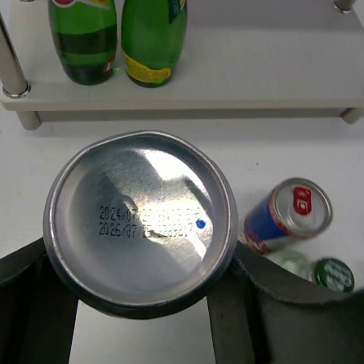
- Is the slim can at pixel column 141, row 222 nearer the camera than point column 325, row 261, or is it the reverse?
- The slim can at pixel column 141, row 222
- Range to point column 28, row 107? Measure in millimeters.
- Approx. 348 mm
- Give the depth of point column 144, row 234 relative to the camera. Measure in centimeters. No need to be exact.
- Approx. 9 cm
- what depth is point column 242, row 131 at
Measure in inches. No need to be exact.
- Approx. 18 in
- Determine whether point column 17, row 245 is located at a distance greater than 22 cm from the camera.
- Yes
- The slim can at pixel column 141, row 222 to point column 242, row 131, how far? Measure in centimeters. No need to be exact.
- Approx. 39 cm
